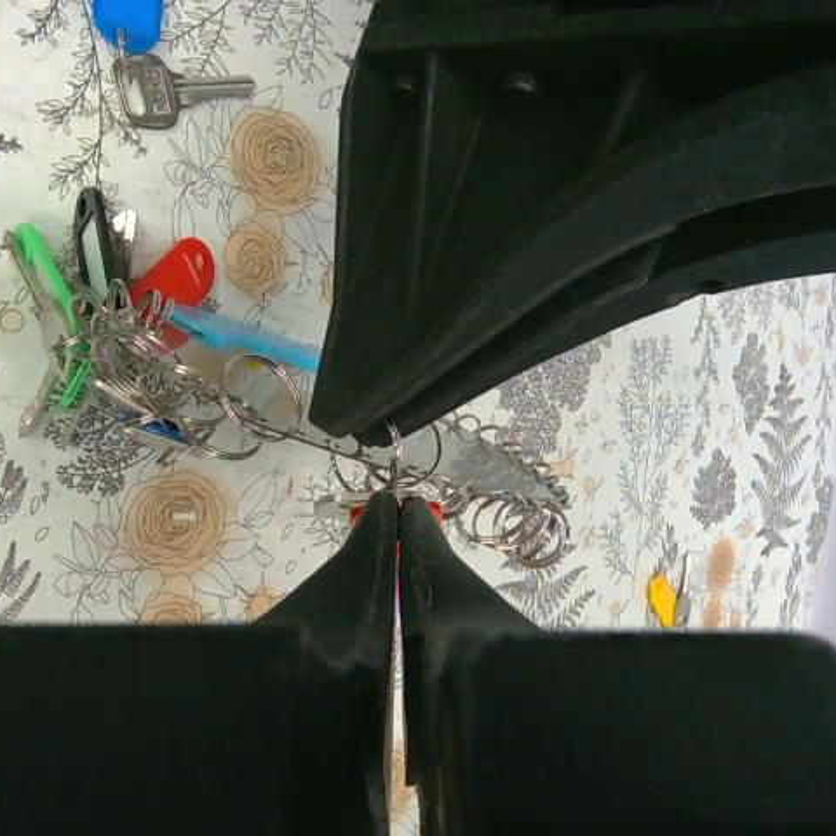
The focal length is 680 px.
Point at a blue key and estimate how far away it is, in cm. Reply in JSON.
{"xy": [128, 33], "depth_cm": 22.7}
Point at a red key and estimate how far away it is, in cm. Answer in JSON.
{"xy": [182, 274], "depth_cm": 23.9}
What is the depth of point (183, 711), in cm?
3.2
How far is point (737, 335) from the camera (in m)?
0.490
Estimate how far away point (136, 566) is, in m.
0.249
